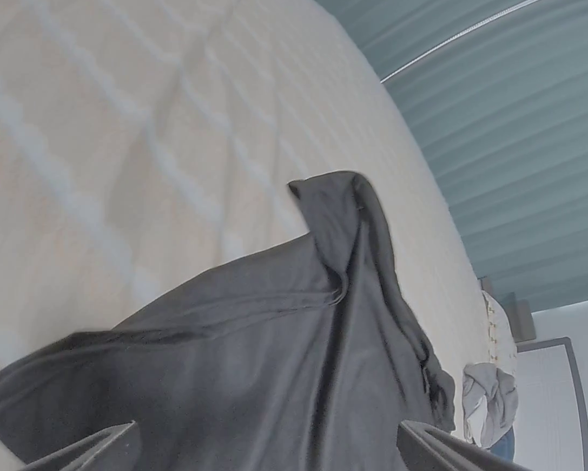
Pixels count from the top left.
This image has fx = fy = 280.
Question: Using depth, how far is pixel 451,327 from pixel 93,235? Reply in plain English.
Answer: Roughly 73.5 cm.

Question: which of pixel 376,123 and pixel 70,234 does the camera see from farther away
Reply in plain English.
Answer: I think pixel 376,123.

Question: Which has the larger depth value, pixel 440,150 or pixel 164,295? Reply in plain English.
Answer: The farther one is pixel 440,150.

